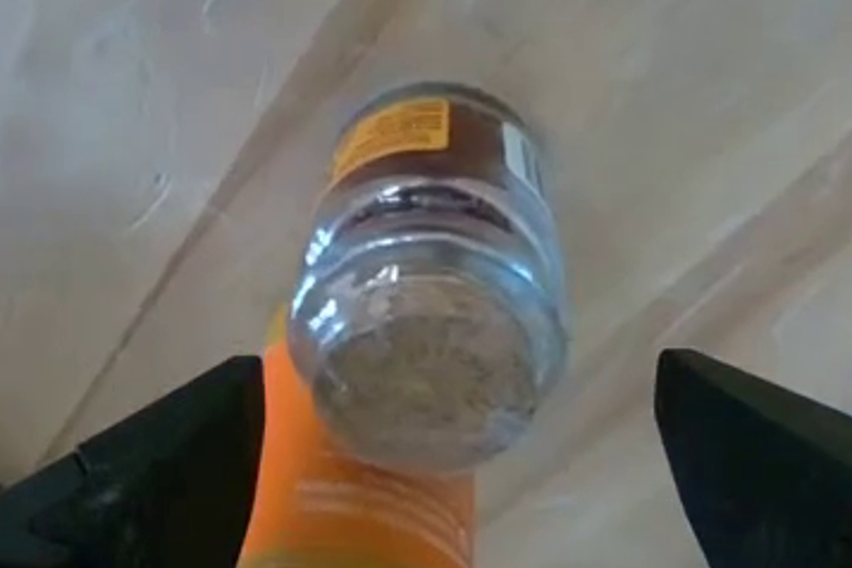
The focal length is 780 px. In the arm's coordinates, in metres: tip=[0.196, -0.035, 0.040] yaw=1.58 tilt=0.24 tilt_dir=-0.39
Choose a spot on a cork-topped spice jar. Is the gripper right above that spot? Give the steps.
Cork-topped spice jar: at (430, 292)
Spot straight below the gripper: (455, 382)
Gap right in the picture ≈ -0.005 m
Gap up in the picture ≈ 0.015 m
Picture right, in the arm's axes = (cos(yaw), sin(yaw)) = (cos(1.58), sin(1.58)) = (-0.009, 1.000)
Picture up, in the arm's axes = (-sin(yaw), cos(yaw)) = (-1.000, -0.009)
Move = gap right × picture right + gap up × picture up = -0.005 × (-0.009, 1.000) + 0.015 × (-1.000, -0.009) = (-0.015, -0.005) m
Goal = tip + move = (0.196, -0.035) + (-0.015, -0.005) = (0.181, -0.040) m
Length of the move = √((-0.015)² + (-0.005)²) = 0.016 m
Lined up (within 0.02 m)? 0.016 < 0.02, so yes
